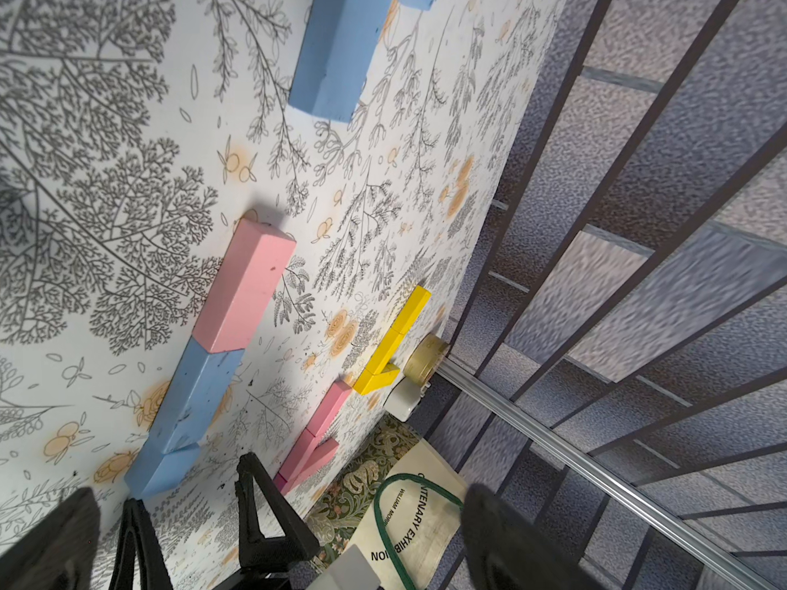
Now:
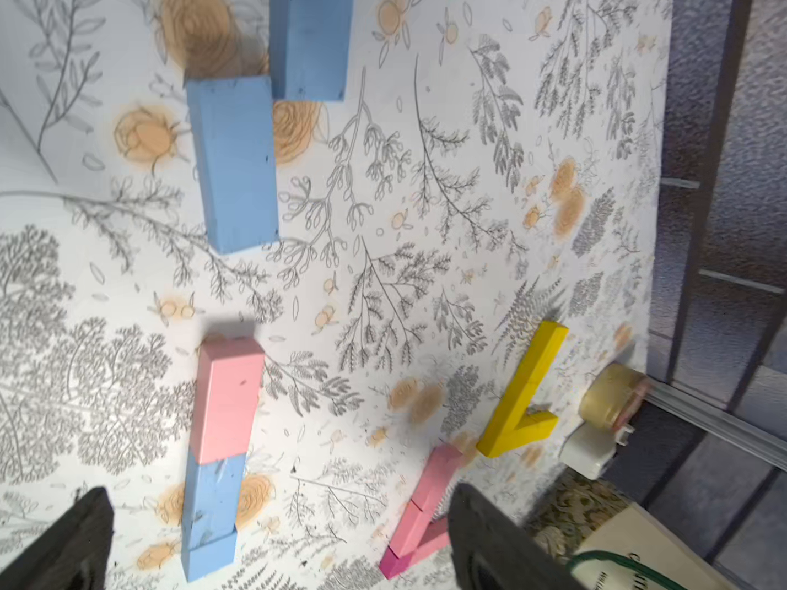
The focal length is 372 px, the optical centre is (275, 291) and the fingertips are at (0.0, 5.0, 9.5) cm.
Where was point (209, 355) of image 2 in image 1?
[253, 229]
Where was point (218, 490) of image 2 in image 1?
[211, 387]
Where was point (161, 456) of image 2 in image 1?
[163, 342]
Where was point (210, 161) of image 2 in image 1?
[347, 2]
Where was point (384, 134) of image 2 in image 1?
[415, 66]
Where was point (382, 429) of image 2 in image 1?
[314, 355]
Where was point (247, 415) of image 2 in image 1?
[261, 306]
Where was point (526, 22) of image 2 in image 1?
[499, 24]
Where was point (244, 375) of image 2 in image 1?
[277, 260]
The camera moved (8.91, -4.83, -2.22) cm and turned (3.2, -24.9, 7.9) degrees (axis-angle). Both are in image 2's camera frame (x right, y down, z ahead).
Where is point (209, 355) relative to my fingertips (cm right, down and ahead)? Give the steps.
In image 1: (253, 229)
Lens distortion: small
With the camera's turn undone = (253, 229) rotated by (-3.2, 24.9, -7.9) degrees = (413, 239)
Parallax in x = 413 − 209 = 204 px
Pixels from centre = 413 − 275 = 138 px
Depth = (focal length × move right − pixels from centre × move ahead) / parallax = (372 × 8.91 − 138 × (-2.22)) / 204 = (3314.52 − (-306.36)) / 204 = 3620.88 / 204 = 17.7 cm
Right of the camera ≈ -3.1 cm
Down from the camera ≈ 2.8 cm
From the fingertips = (right, down, depth) − fingertips = (-3.1, 2.8, 17.7) − (0.0, 5.0, 9.5) = (-3.1, -2.2, 8.2) cm
Would closing now pinch that exact spot? no
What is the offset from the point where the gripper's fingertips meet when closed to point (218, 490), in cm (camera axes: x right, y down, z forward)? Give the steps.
In image 1: (211, 387)
Lens distortion: small
With the camera's turn undone = (211, 387) rotated by (-3.2, 24.9, -7.9) degrees = (392, 410)
Parallax in x = 392 − 218 = 174 px
Pixels from centre = 392 − 275 = 117 px
Depth = (focal length × move right − pixels from centre × move ahead) / parallax = (372 × 8.91 − 117 × (-2.22)) / 174 = (3314.52 − (-259.74)) / 174 = 3574.26 / 174 = 20.5 cm
Right of the camera ≈ -3.1 cm
Down from the camera ≈ 10.3 cm
From the fingertips = (right, down, depth) − fingertips = (-3.1, 10.3, 20.5) − (0.0, 5.0, 9.5) = (-3.1, 5.3, 11.0) cm
Would closing now pinch that exact spot? no
